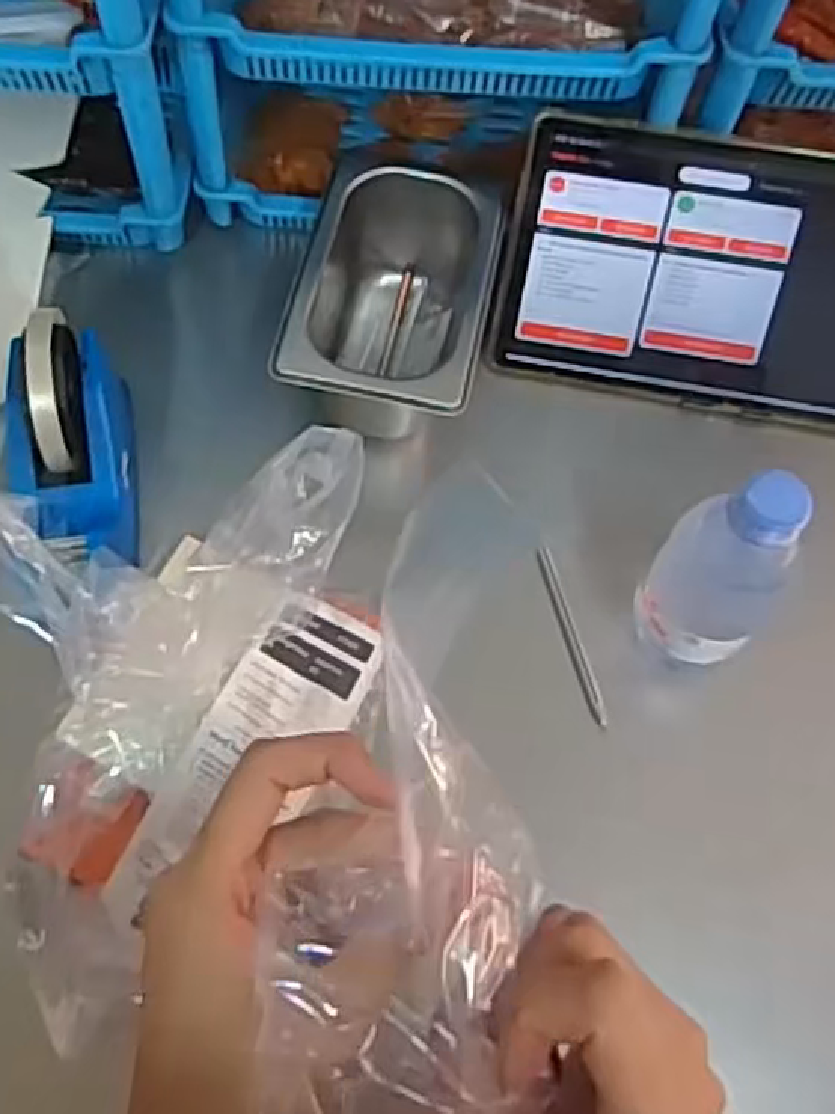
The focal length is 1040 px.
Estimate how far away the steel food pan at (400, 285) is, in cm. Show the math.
Opposite edges: (436, 170), (353, 430)
True span ≈ 17.0 cm
Span in the image = √((436 − 353)² + (430 − 170)²) = 273 px
Depth = focal length × true span ÷ span in the image = 1040 × 17.0 ÷ 273 = 64.8 cm
